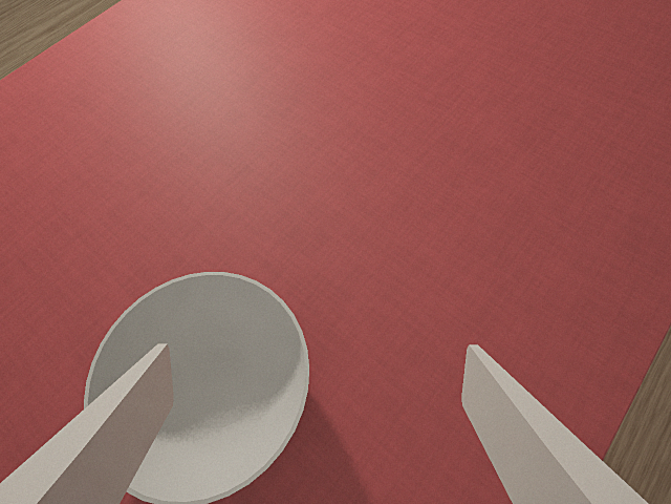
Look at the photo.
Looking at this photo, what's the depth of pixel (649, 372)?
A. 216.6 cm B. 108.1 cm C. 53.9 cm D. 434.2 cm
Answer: B
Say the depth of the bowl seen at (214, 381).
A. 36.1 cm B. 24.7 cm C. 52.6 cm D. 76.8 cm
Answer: A
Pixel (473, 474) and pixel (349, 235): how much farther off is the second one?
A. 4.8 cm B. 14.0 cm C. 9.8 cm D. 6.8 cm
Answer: C
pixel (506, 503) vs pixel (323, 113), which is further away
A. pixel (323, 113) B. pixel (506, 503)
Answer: A
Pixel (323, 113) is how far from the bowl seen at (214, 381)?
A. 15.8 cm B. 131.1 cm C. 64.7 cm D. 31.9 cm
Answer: D
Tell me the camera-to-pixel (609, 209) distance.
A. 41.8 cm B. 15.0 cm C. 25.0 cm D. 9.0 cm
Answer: A
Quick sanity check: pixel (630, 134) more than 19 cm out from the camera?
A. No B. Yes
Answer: B
